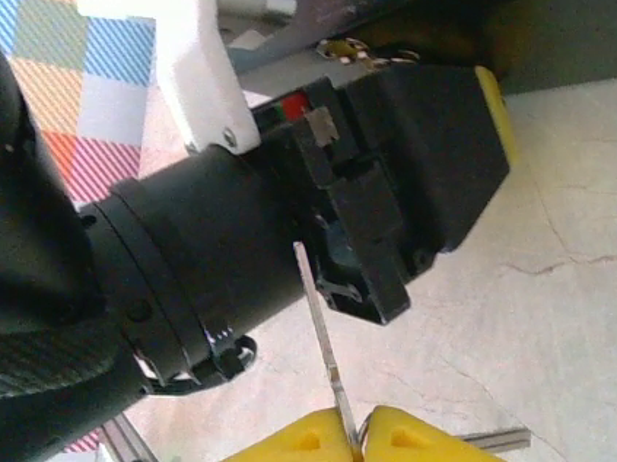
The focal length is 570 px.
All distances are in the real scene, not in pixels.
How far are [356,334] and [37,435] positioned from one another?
0.636ft

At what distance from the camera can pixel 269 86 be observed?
235 mm

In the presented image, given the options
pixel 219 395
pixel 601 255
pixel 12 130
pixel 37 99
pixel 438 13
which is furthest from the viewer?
pixel 37 99

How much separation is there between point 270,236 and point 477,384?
0.405 ft

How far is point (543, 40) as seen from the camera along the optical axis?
0.162 metres

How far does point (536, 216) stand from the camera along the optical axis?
8.42 inches

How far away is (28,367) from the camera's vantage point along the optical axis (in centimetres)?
10.6

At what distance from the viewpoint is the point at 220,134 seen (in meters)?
0.163

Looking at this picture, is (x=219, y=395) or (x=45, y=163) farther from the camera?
(x=219, y=395)

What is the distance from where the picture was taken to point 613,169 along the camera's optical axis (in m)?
0.187

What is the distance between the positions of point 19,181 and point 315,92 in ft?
0.269

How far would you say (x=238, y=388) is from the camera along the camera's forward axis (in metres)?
0.434

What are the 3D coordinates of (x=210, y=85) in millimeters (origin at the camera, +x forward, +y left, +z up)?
(153, 26, 39)

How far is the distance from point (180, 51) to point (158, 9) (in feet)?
0.094

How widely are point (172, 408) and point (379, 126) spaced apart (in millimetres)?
475

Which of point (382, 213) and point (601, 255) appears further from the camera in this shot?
point (601, 255)

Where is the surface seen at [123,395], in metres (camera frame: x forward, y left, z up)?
(0.148, 0.046, -0.042)

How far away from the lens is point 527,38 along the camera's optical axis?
0.162 meters

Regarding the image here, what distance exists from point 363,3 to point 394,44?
0.020 meters

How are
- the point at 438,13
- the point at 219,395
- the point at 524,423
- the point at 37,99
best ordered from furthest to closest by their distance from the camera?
the point at 37,99 > the point at 219,395 > the point at 524,423 > the point at 438,13

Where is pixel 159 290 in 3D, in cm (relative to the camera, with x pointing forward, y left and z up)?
(14.6, 3.7, -1.5)

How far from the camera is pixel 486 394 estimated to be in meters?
0.227

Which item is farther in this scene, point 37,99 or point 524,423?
point 37,99
